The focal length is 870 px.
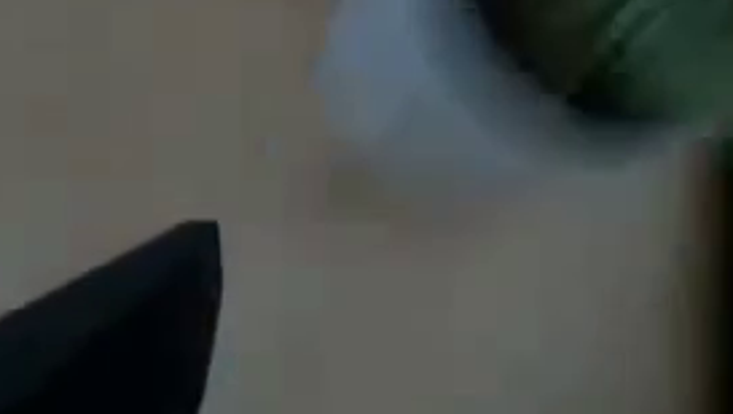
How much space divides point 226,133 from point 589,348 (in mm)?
105

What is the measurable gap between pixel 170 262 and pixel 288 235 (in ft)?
0.385

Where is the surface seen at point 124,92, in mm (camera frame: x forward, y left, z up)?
(204, 56, 27)

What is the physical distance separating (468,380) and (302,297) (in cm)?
4.5

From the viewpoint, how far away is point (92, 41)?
20.3 centimetres

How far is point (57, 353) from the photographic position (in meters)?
0.072

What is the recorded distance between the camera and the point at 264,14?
0.697ft

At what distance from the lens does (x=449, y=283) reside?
0.714ft

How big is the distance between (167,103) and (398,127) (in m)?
0.055

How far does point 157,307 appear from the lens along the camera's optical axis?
8.2 centimetres

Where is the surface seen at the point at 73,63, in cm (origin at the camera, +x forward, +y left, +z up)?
(20.2, 6.7, 3.3)

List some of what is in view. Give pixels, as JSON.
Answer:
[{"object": "small white plant pot", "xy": [479, 25]}]

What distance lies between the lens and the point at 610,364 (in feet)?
0.739

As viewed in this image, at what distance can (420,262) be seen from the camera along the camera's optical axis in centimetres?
21.6

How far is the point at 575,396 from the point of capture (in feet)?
0.730
